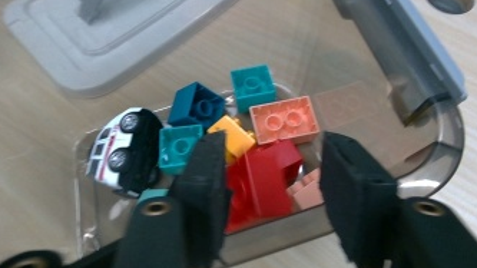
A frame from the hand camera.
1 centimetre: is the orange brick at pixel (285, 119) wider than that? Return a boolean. True
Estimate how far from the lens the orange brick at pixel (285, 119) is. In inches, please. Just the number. 9.5
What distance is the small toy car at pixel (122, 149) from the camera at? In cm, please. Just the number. 21.0
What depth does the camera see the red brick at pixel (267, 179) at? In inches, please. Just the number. 8.2
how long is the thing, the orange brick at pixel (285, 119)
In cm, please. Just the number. 4.9
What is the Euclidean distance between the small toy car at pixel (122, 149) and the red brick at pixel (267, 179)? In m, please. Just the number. 0.099
